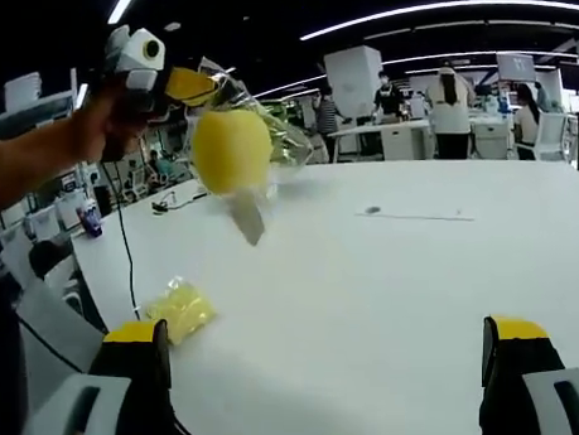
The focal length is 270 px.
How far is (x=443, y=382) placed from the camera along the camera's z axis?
0.19 metres

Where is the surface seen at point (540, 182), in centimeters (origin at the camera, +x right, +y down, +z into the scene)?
(72.8, -9.7, 51.3)

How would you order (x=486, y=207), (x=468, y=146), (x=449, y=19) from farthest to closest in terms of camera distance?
(x=449, y=19) > (x=468, y=146) > (x=486, y=207)

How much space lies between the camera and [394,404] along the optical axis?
0.19m

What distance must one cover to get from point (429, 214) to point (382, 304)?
11.97 inches

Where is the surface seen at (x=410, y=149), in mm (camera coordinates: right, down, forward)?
(1444, -823, 2886)

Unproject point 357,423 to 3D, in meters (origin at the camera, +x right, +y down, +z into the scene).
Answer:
(0.052, 0.185, 0.179)

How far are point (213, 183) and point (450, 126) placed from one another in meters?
2.54

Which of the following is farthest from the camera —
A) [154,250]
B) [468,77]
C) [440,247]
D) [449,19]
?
[468,77]

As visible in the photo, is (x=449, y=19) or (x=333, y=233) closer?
(x=333, y=233)

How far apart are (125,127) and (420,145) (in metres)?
3.33

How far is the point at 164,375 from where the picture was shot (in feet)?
0.26

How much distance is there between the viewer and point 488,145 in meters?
2.24

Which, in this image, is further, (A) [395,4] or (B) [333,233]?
(A) [395,4]

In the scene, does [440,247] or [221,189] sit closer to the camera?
[221,189]

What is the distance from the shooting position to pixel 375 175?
0.94m

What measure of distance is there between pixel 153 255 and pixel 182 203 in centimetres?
58.6

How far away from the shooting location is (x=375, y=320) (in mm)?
300

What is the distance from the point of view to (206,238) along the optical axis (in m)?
0.71

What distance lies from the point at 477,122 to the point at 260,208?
3.03m

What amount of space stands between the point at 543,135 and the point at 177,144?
6.60 m

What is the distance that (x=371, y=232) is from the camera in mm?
528

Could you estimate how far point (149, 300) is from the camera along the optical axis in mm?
453
